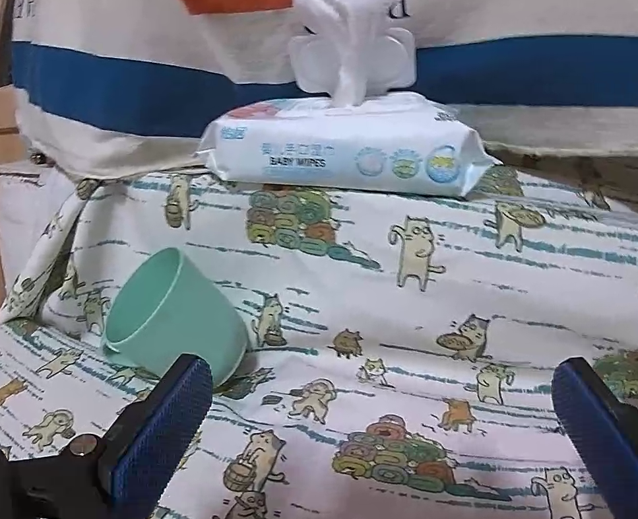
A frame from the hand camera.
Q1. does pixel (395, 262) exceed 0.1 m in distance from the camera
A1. yes

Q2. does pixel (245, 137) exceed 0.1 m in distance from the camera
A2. yes

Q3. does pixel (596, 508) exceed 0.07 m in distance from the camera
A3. yes

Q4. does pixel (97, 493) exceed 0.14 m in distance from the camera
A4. no

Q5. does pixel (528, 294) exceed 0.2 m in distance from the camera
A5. yes

